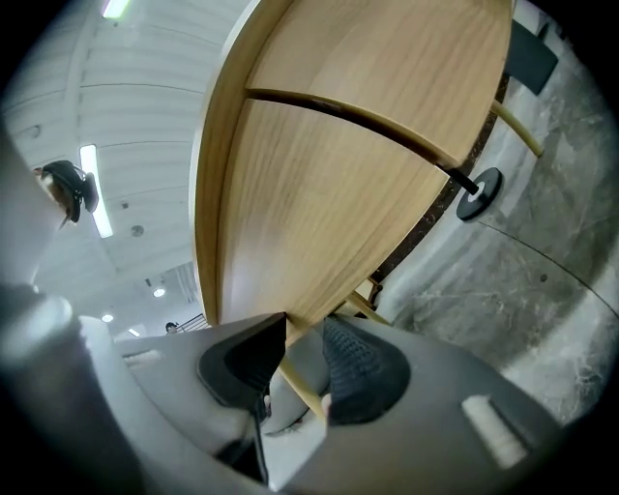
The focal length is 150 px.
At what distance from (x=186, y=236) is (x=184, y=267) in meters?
3.071

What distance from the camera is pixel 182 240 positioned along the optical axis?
2.367 metres

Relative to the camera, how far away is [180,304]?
5415 millimetres

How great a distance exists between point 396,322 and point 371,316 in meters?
0.178

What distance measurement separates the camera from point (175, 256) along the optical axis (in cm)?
229.7

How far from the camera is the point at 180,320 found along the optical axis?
5.168 m

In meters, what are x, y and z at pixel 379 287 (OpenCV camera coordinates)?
(0.497, 0.310, 0.899)

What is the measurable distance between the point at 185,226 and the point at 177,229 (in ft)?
0.509

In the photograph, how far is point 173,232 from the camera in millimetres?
2130

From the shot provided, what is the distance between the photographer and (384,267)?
1001mm

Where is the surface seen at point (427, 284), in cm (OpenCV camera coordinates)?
(50.4, 17.9, 48.8)

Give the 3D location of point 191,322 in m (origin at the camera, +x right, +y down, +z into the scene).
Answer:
(-5.242, 3.751, 5.262)

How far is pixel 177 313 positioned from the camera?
5.222m

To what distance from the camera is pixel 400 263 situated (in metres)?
0.963

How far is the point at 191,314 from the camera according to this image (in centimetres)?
560.0
